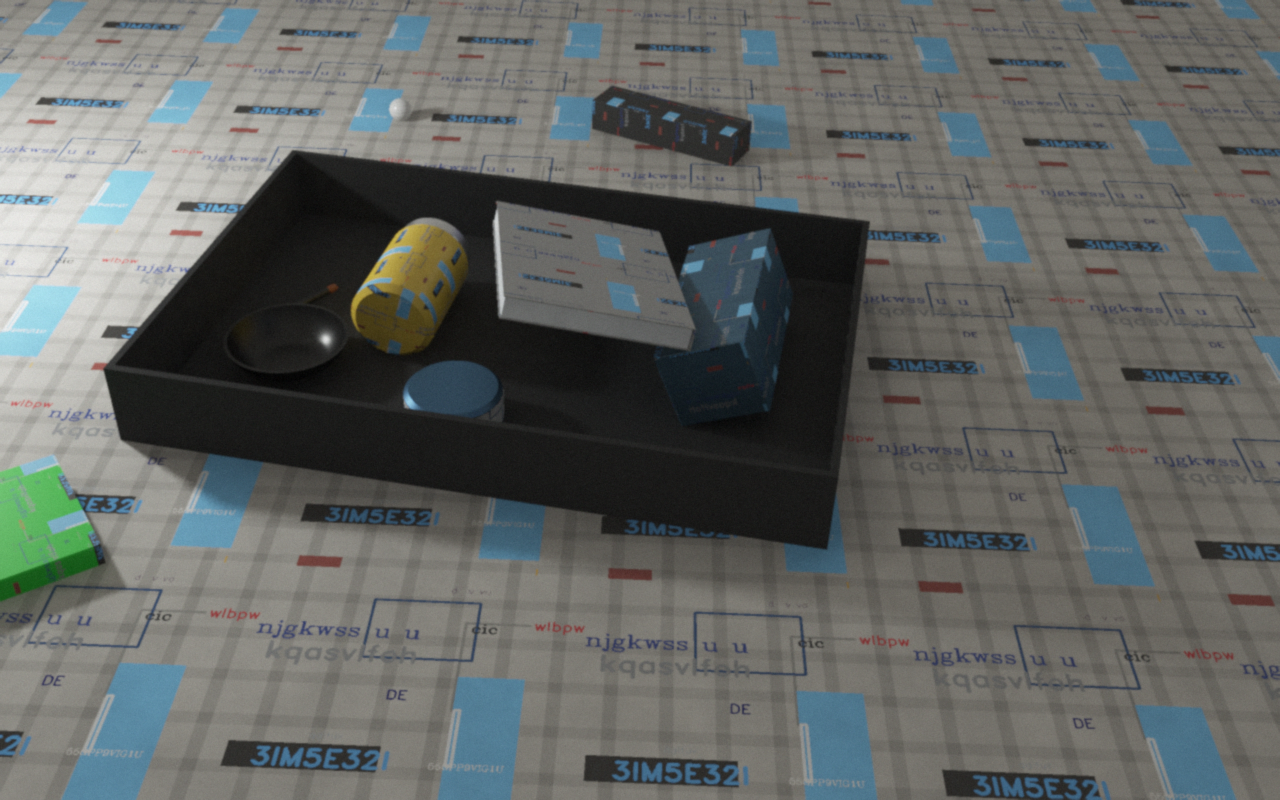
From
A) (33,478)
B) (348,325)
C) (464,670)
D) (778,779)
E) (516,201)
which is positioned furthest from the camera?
(516,201)

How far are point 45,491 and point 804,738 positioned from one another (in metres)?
0.62

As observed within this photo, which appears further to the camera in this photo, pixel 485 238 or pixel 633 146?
pixel 633 146

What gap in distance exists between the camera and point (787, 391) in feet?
4.14

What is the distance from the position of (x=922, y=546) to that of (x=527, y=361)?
1.324 feet

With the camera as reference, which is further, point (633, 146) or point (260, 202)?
point (633, 146)

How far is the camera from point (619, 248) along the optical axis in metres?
1.29

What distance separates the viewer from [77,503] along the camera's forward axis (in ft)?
3.56

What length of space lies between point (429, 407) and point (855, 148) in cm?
72.4

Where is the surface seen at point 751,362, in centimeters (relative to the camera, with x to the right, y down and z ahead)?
(9.3, -3.1, 116.1)

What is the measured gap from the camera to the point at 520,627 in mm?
1023

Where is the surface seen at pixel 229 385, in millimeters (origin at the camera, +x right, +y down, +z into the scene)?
(-331, -12, 1121)

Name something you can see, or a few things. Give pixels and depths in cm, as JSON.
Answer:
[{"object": "ball", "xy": [400, 109], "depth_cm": 165.9}, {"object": "book", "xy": [588, 277], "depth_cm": 120.7}]

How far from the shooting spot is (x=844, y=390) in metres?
1.14

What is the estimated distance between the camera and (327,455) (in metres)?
1.14

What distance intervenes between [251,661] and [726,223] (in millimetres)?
654

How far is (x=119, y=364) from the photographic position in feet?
3.76

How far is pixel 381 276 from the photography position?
1.25 m
